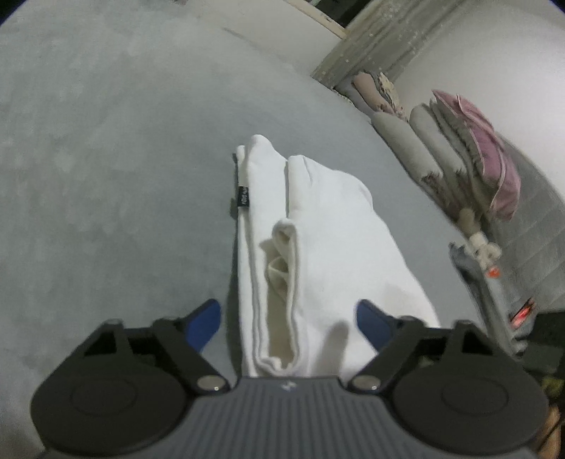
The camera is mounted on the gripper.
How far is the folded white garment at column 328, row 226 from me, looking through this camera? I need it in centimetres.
19.5 centimetres
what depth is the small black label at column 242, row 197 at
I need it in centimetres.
19.9 centimetres
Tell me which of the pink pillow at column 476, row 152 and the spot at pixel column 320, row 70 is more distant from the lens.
The spot at pixel column 320, row 70
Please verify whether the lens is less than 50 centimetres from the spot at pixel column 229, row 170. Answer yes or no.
Yes
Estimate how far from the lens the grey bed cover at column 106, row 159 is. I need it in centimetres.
15.5 centimetres
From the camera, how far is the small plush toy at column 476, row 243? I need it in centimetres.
99.3 centimetres
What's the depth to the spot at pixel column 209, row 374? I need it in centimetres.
6.4 centimetres
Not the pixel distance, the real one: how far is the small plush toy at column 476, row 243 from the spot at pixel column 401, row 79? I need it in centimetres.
223.6 centimetres
